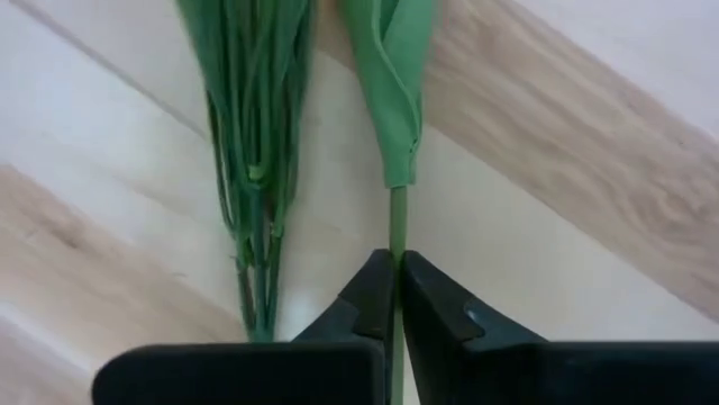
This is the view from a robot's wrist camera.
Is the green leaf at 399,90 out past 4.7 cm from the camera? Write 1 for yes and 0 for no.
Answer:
1
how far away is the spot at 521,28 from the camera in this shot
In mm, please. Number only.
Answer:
115
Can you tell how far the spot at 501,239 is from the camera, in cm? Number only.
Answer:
11.7
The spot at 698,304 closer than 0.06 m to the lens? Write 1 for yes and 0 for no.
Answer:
0
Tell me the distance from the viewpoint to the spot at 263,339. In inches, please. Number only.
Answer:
4.6
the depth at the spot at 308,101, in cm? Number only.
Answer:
11.7
